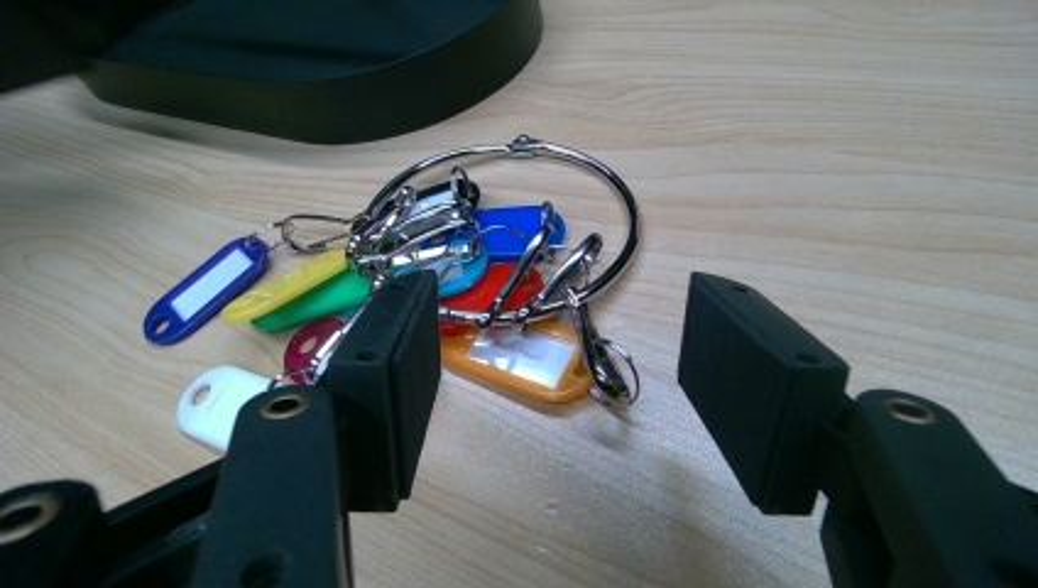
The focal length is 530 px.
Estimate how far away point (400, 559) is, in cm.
11.9
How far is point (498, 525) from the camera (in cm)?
12.0
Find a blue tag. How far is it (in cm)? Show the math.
Location: (197, 300)
Opposite edges: (148, 339), (264, 242)
Size in the image = √((264 - 148)² + (339 - 242)²) = 151 px
Real size ≈ 4.8 cm
Depth = focal length × real size / size in the image = 530 × 4.8 / 151 = 16.8 cm
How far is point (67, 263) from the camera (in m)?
0.209
